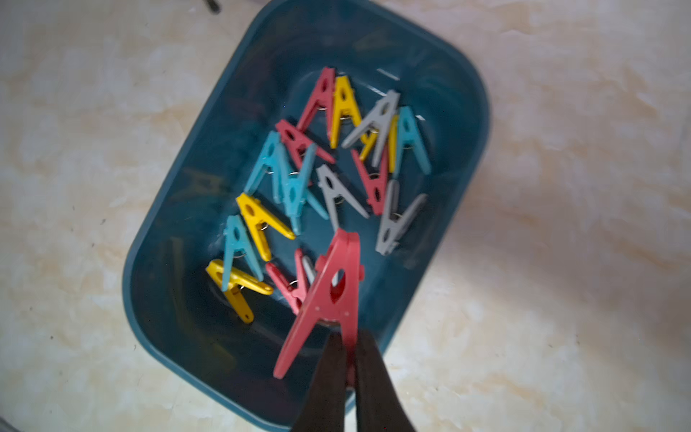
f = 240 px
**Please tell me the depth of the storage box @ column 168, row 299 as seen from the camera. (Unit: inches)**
about 7.2 in

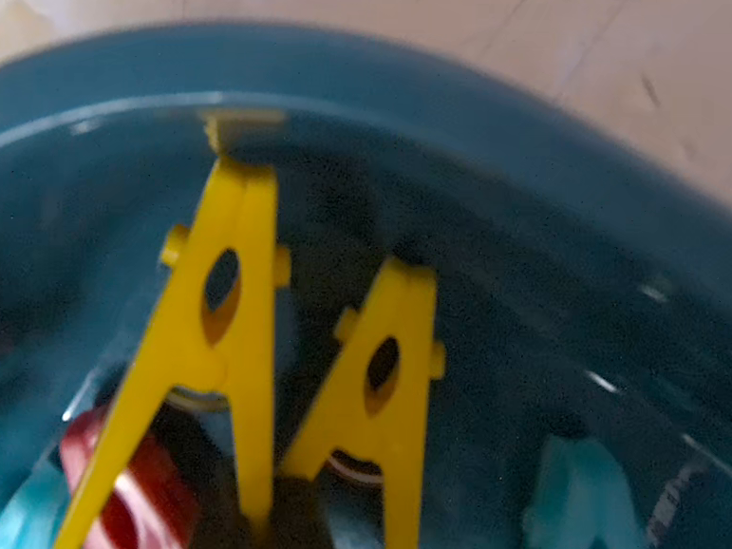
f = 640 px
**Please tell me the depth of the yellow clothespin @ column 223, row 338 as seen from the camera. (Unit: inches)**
about 3.4 in

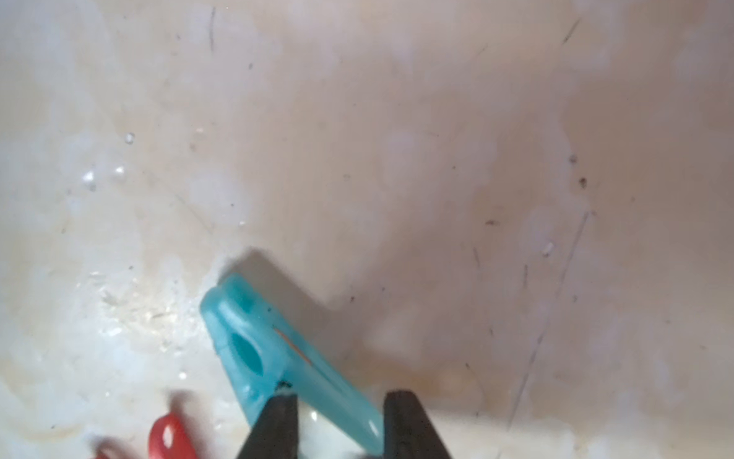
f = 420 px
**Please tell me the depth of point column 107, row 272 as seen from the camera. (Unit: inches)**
about 4.2 in

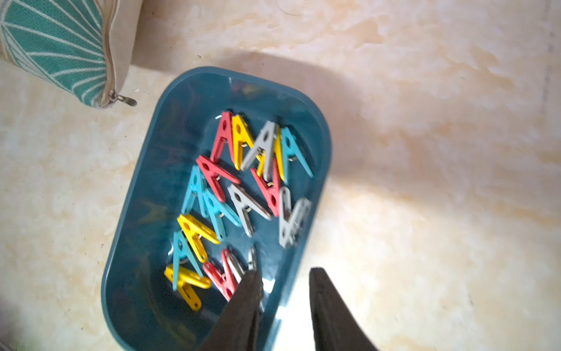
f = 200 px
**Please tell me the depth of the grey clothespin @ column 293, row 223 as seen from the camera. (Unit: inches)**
about 7.9 in

